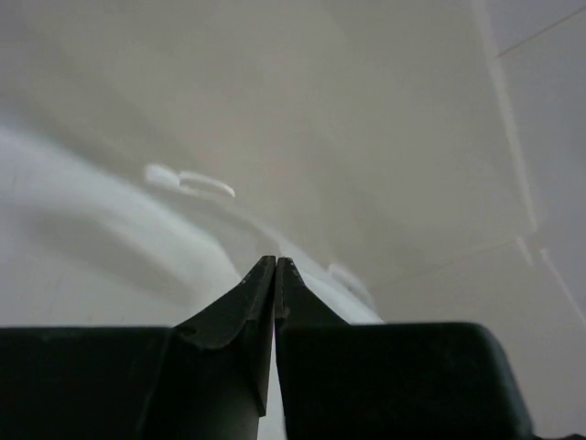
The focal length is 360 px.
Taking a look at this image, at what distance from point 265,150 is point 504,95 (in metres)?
0.349

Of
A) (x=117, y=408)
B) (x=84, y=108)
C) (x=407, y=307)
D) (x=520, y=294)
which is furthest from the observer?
(x=407, y=307)

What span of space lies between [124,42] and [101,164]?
0.204 m

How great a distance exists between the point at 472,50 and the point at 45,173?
1.860 feet

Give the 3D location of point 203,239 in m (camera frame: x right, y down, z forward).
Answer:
(-0.156, 0.027, 0.674)

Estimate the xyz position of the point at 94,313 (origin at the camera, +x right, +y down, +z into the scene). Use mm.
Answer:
(-241, 112, 445)

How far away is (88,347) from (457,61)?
0.525 metres

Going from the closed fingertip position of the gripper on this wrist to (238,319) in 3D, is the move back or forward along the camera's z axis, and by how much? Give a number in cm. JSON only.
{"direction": "back", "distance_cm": 6.7}

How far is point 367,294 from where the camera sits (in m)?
1.012

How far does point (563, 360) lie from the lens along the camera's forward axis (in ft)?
2.332

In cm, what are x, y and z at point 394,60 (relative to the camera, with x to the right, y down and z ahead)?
(13.4, -20.3, 44.0)

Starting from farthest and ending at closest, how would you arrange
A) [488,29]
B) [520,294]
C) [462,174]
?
1. [520,294]
2. [462,174]
3. [488,29]

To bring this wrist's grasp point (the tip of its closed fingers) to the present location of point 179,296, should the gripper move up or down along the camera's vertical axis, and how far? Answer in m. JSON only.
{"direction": "down", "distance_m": 0.097}

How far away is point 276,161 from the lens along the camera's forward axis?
571 mm

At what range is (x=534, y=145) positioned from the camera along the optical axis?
0.588 metres

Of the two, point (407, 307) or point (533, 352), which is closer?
point (533, 352)

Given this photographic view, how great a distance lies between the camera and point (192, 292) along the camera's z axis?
0.598m

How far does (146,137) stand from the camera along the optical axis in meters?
0.510

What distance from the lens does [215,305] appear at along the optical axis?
3.64 inches

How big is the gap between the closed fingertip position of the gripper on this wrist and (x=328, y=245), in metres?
0.663

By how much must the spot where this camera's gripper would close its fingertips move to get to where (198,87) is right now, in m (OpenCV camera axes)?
(-0.107, -0.191, 0.302)

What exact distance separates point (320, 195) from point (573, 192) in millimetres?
513

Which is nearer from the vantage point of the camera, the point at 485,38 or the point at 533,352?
the point at 485,38

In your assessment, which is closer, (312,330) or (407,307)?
(312,330)

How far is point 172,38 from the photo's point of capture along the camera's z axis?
0.397 m

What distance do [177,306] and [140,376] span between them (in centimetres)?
56.2

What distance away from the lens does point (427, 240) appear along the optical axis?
820 millimetres
